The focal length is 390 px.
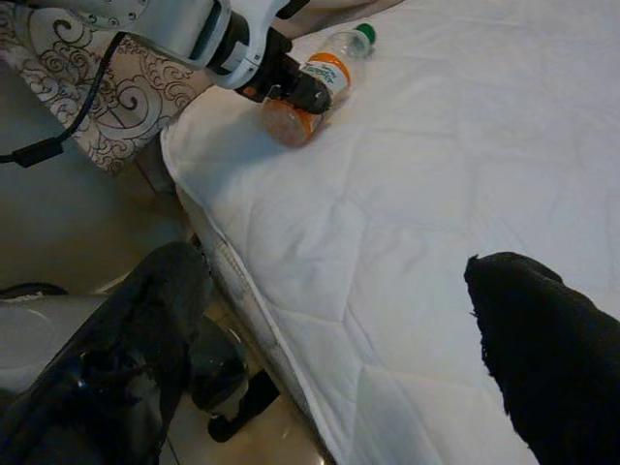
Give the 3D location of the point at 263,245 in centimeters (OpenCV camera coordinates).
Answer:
(-3.8, 1.3, 35.1)

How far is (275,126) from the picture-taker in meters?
0.381

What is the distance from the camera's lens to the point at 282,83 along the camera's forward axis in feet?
1.088

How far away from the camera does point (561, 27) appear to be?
45.3 centimetres

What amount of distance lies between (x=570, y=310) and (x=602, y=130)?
0.387 metres

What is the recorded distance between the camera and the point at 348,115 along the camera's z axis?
1.312 feet

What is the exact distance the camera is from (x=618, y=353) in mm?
61

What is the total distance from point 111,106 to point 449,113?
33.6 centimetres

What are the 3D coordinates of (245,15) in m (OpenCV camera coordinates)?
(-0.044, -0.155, 0.284)

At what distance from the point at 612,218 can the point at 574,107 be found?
0.434 feet

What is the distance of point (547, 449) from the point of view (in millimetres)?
71

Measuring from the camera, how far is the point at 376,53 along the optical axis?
451mm

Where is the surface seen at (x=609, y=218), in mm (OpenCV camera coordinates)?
(241, -10, 313)

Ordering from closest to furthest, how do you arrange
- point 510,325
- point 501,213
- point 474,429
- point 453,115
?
point 510,325, point 474,429, point 501,213, point 453,115

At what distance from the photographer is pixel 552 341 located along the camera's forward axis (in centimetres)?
7.0

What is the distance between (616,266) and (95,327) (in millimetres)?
347

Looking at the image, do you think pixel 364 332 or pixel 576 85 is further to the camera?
pixel 576 85

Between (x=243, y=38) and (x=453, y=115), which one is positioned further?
(x=453, y=115)

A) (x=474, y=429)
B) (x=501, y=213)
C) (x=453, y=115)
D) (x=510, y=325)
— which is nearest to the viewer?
(x=510, y=325)

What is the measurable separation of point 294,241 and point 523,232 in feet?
0.606

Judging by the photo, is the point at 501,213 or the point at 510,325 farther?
the point at 501,213

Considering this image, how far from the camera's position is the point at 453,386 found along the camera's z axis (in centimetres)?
26.1

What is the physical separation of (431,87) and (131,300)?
411 millimetres
